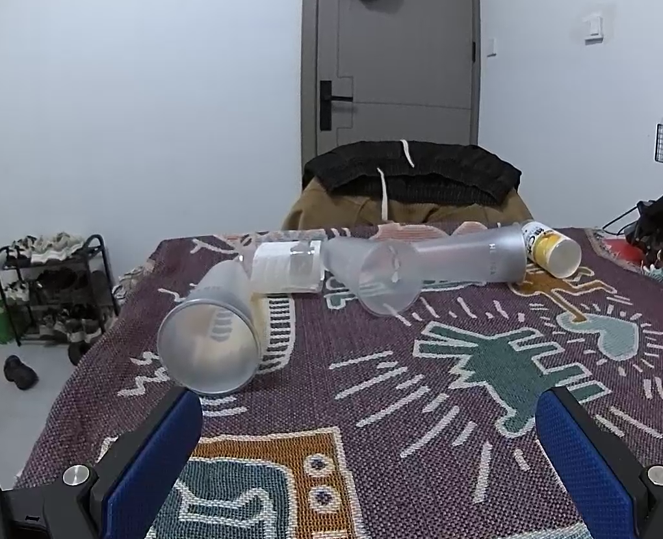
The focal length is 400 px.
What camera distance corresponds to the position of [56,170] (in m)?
1.59

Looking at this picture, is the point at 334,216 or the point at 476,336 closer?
the point at 476,336

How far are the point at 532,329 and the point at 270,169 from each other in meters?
1.57

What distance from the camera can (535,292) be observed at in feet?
1.60

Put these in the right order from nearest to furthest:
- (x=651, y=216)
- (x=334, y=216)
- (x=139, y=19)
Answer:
(x=651, y=216), (x=334, y=216), (x=139, y=19)

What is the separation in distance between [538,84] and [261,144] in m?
1.22

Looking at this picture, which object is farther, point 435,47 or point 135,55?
point 435,47

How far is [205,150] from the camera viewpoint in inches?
67.40

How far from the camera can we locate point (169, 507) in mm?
207

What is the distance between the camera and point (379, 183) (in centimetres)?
86.4

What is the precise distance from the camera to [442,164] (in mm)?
855

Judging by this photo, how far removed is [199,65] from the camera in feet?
5.13

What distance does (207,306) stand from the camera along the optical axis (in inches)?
11.79

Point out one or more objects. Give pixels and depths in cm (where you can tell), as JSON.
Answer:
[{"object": "shoe rack", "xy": [51, 289], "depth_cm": 159.2}, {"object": "white-labelled clear cup", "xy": [288, 266]}, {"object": "small yellow-and-white cup", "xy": [552, 249], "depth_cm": 51.6}, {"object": "long frosted cup", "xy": [467, 256], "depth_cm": 50.0}]

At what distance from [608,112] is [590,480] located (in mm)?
1330

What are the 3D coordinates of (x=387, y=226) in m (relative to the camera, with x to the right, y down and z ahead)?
(0.090, -0.070, 0.648)

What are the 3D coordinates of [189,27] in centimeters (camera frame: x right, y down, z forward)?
(-66.3, -108.1, 148.6)

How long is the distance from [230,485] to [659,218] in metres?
0.79
